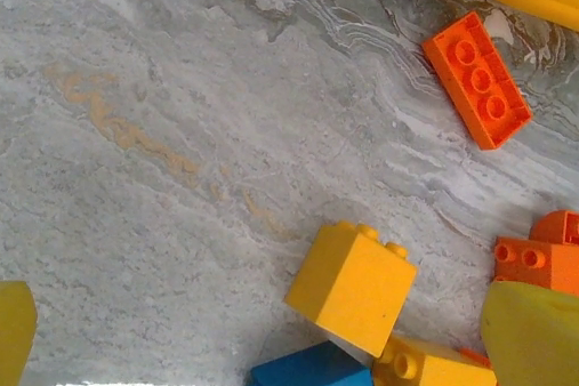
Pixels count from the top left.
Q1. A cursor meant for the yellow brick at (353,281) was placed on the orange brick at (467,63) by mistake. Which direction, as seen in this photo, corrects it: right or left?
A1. left

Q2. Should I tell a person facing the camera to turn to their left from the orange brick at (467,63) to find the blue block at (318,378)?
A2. no

